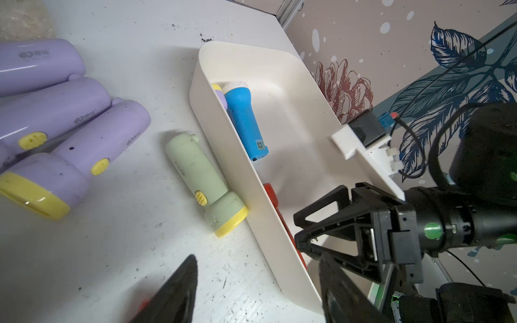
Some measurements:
Is the pale green flashlight at (204, 179) sitting left or right of the fingertips? Left
Tell me the distance between the camera and the pale green flashlight at (204, 179). 207 mm
